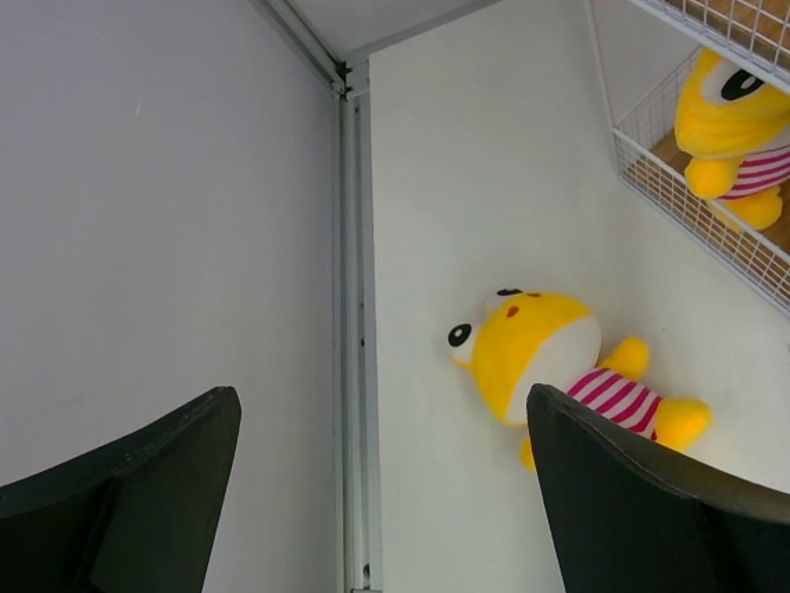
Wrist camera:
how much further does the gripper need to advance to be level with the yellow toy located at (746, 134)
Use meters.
0.223 m.
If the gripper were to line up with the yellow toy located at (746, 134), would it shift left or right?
Right.
